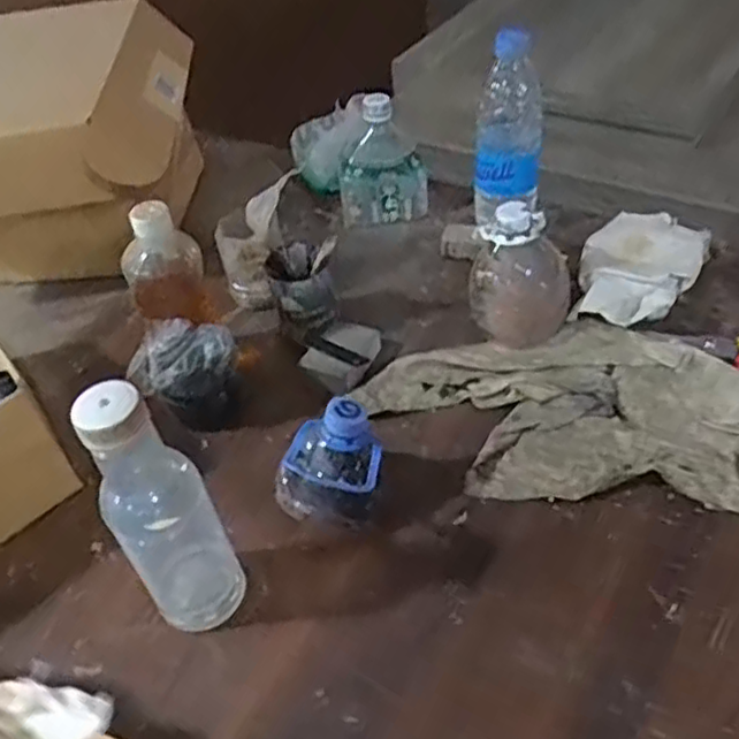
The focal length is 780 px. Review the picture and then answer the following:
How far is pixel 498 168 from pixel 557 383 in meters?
0.25

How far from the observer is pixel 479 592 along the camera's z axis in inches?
21.83

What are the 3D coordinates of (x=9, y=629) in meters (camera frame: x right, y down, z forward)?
(-0.269, 0.194, 0.582)

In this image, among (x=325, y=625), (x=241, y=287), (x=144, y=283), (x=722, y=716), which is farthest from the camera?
(x=241, y=287)

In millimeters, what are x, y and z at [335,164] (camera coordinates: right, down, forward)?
(-40, -241, 915)

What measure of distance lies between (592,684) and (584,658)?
0.02m

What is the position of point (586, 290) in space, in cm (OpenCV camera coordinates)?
(19.6, -7.1, 70.4)

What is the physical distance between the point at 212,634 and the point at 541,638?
0.23 meters

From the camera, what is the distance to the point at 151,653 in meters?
0.56

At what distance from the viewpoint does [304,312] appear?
746 mm

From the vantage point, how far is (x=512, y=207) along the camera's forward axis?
661mm

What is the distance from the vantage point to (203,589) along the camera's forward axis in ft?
1.88

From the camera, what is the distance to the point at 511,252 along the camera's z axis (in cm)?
66.9

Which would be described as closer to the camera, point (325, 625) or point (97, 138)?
point (325, 625)

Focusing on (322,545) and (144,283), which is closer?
(322,545)

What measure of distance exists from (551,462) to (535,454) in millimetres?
17

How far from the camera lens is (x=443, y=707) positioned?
0.50 meters

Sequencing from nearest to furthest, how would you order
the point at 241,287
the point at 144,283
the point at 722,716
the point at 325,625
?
the point at 722,716, the point at 325,625, the point at 144,283, the point at 241,287

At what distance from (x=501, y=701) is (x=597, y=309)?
0.35 metres

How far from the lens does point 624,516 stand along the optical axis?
1.908 feet

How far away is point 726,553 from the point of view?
54.8cm

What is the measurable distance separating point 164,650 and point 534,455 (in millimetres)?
323

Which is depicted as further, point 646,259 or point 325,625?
point 646,259
